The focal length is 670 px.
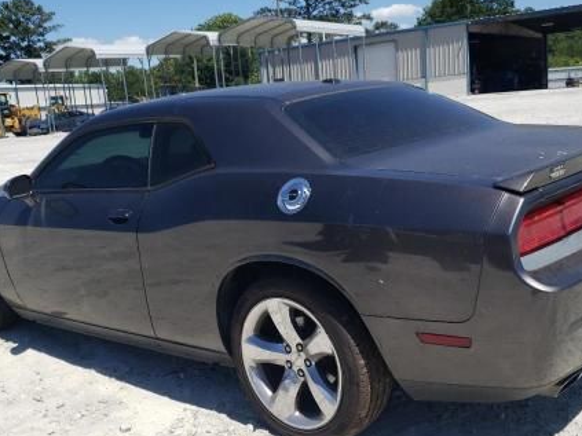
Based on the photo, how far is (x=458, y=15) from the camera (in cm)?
7533

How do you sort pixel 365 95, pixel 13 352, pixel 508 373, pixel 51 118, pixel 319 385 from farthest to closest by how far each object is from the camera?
pixel 51 118 → pixel 13 352 → pixel 365 95 → pixel 319 385 → pixel 508 373

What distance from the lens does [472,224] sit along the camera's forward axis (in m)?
2.21

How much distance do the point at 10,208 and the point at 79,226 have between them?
826 mm

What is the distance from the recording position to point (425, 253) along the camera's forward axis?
2.30m

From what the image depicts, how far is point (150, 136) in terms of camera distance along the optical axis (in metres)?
3.42

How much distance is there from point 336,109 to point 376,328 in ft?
3.83

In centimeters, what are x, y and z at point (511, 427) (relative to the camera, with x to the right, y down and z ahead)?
(95, 91, 288)

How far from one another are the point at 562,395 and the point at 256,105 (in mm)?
1950

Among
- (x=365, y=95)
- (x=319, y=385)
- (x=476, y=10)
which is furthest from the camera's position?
(x=476, y=10)

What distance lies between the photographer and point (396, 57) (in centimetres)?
3809

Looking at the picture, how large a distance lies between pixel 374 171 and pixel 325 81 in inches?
48.5

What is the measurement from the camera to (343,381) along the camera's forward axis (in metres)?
2.64

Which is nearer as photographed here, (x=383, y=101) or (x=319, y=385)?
(x=319, y=385)

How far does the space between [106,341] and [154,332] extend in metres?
1.22

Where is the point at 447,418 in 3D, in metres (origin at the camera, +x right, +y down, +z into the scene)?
(0.71, 0.91, 3.01)

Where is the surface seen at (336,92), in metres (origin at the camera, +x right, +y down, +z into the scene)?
(0.23, -0.63, 3.41)

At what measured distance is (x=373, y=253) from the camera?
7.95 ft

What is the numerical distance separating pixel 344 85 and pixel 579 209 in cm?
149

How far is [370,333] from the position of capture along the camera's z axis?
8.30 ft

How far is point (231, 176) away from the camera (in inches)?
116

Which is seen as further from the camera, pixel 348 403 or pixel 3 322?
pixel 3 322

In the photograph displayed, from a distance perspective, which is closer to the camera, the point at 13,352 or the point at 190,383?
the point at 190,383
